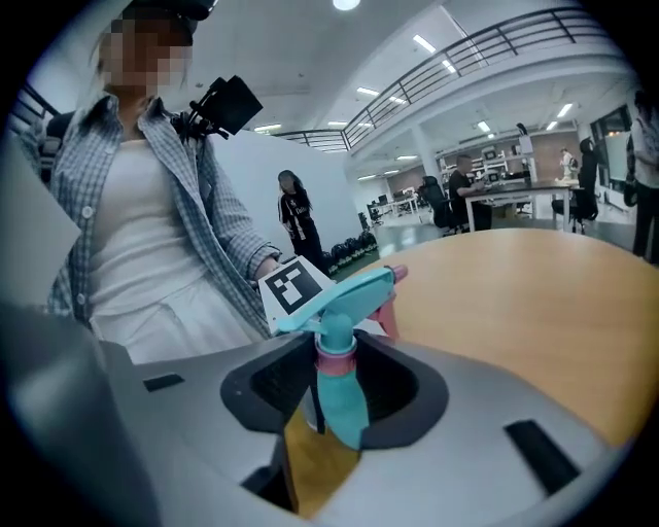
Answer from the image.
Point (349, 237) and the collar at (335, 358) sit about 3.0 metres from each other.
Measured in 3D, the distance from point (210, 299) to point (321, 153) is 3.2 metres.
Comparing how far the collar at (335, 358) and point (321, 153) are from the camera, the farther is point (321, 153).
